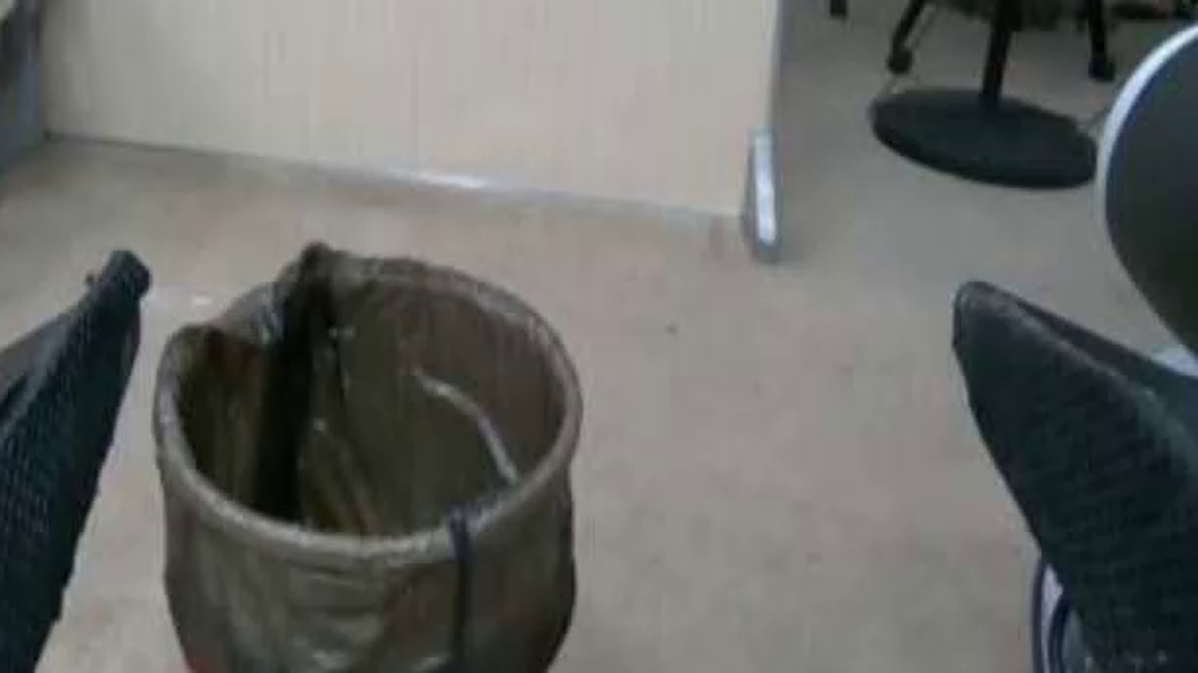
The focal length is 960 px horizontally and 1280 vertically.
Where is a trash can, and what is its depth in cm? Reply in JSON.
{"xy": [370, 423], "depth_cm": 68.8}
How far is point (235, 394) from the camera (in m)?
0.605
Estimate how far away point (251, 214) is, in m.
1.414
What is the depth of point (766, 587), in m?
0.854
